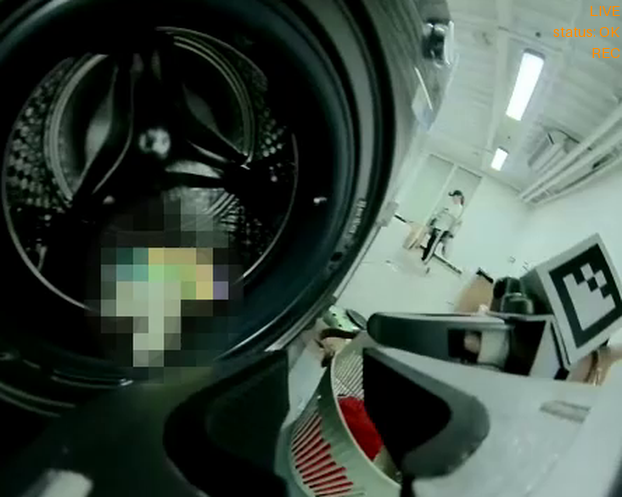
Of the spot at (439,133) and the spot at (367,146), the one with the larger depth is the spot at (439,133).
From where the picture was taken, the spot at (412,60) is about fifteen centimetres away.
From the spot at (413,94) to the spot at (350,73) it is nine centimetres.
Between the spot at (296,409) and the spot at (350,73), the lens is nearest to the spot at (350,73).
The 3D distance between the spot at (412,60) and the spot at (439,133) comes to five hundred ten centimetres.
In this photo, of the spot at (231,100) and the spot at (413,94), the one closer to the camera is the spot at (413,94).
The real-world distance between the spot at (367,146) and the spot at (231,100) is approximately forty-two centimetres.
